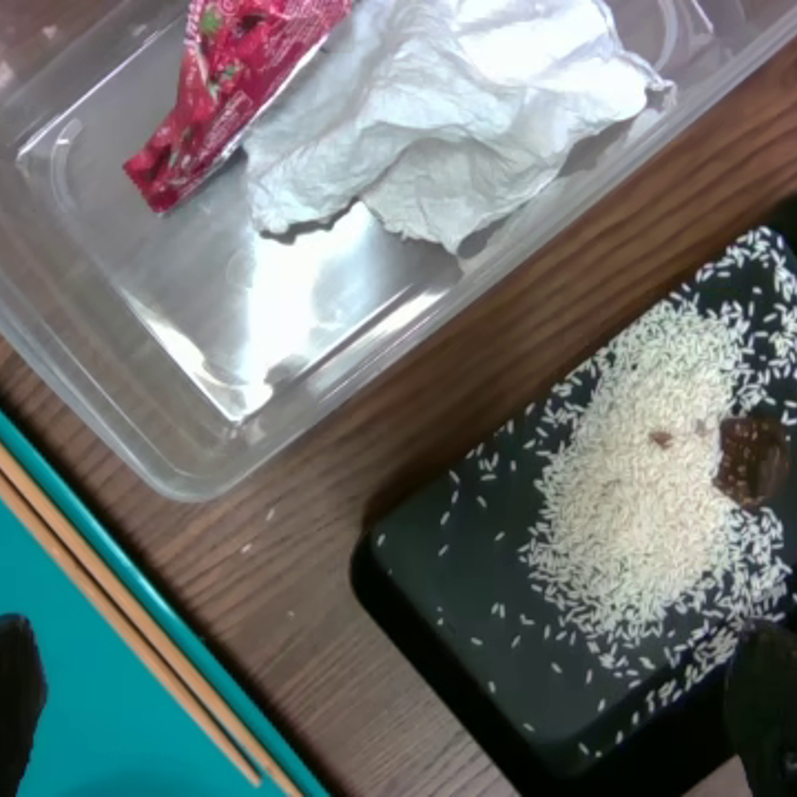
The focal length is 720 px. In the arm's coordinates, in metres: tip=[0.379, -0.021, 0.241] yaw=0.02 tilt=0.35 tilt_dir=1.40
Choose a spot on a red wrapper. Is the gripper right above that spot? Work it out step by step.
Red wrapper: pixel (251, 36)
Going straight down, the gripper lands at: (347, 424)
Gap right in the picture: about -0.040 m
Gap up in the picture: about 0.161 m
Picture right, in the arm's axes = (cos(yaw), sin(yaw)) = (cos(0.02), sin(0.02)) = (1.000, 0.020)
Picture up, in the arm's axes = (-sin(yaw), cos(yaw)) = (-0.020, 1.000)
Move = gap right * picture right + gap up * picture up = -0.040 * (1.000, 0.020) + 0.161 * (-0.020, 1.000) = (-0.043, 0.160) m
New position = tip + move = (0.379, -0.021) + (-0.043, 0.160) = (0.336, 0.139) m
Distance to move = sqrt((-0.043)^2 + 0.160^2) = 0.166 m
Lined up (within 0.02 m)? 0.166 >= 0.02, so no
